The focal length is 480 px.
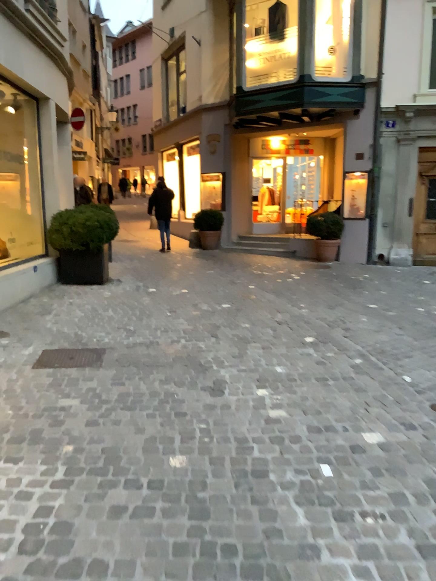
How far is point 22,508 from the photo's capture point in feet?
6.55

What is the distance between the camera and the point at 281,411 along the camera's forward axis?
3.01 meters

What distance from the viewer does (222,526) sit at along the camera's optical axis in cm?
192

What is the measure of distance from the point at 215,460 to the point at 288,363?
62.9 inches

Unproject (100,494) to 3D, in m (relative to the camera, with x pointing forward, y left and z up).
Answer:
(2.10, 0.51, -0.91)

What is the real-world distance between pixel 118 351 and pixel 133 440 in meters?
1.57

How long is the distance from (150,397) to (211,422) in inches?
20.5

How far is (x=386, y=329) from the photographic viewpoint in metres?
4.89

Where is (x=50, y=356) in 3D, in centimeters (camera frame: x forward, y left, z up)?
(392, 135, -59)

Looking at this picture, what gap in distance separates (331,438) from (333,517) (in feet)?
2.30

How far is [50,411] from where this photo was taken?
292 cm

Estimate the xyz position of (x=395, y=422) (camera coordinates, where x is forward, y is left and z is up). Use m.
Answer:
(2.86, -1.05, -0.81)

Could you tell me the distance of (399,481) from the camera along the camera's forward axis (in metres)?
2.25

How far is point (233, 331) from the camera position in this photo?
478 cm

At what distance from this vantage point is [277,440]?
2645mm

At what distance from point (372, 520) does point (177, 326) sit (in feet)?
10.3

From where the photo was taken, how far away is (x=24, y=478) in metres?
2.21

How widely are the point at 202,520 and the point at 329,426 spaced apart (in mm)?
1105
